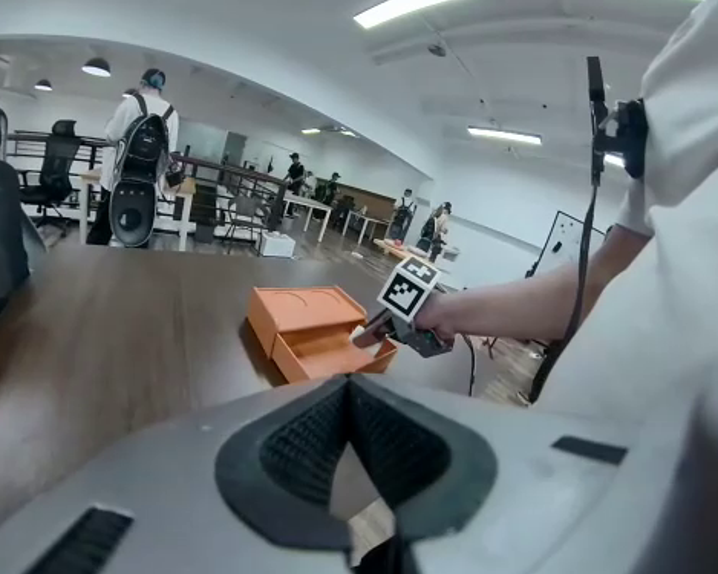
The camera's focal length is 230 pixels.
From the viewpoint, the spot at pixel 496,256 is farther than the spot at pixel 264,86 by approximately 7 feet.
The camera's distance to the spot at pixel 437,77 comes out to 9 feet.
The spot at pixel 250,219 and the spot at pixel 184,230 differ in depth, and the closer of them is the spot at pixel 184,230.
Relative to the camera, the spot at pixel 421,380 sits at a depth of 2 feet.
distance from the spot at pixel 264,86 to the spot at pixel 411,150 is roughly 10 feet
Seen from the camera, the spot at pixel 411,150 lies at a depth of 14 feet.
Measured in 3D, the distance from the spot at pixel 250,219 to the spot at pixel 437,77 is 12 feet.
